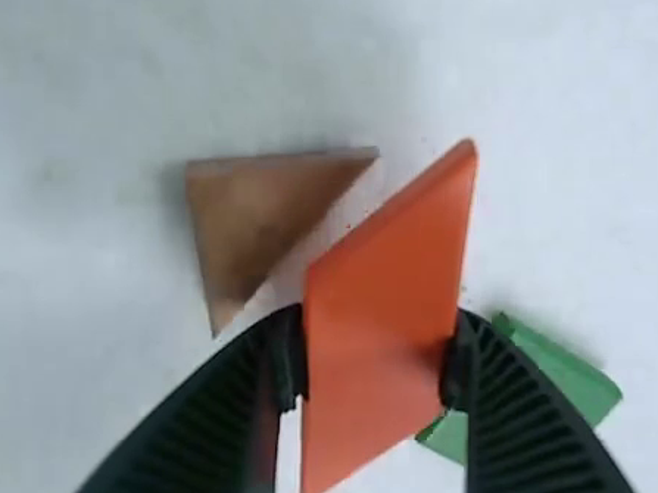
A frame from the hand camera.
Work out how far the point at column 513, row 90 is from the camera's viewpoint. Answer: 12.7 cm
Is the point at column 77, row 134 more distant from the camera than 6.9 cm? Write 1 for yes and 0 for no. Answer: 1
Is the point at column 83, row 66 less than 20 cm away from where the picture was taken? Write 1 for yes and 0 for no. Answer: 1
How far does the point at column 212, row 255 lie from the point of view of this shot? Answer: 12.8 cm
